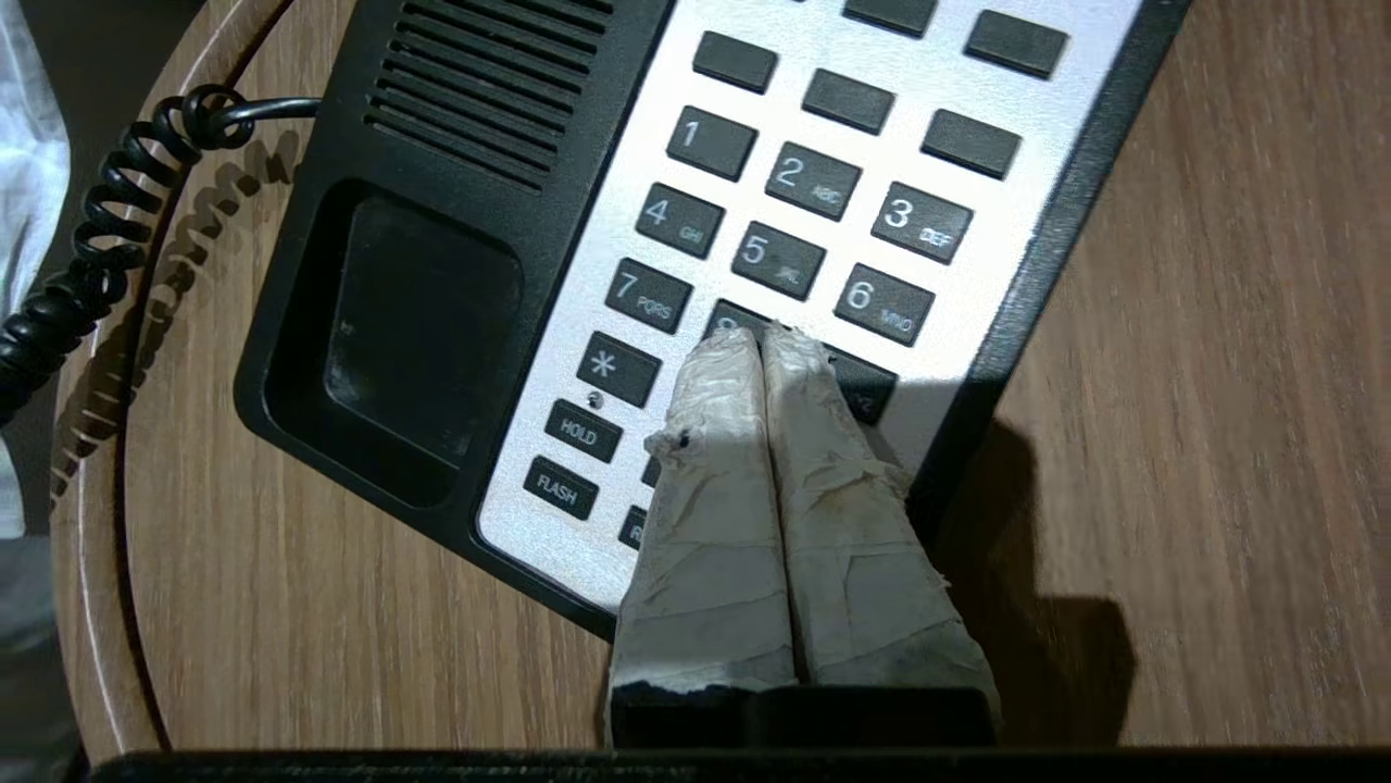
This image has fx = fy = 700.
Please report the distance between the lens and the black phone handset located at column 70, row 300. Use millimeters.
The depth is 181 millimeters.

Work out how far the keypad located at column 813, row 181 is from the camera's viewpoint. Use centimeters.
Estimated at 11.8 centimeters.

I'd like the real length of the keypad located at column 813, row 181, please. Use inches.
Approximately 0.6 inches.

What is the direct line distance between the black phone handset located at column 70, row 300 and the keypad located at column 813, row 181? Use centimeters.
Just about 19.4 centimeters.

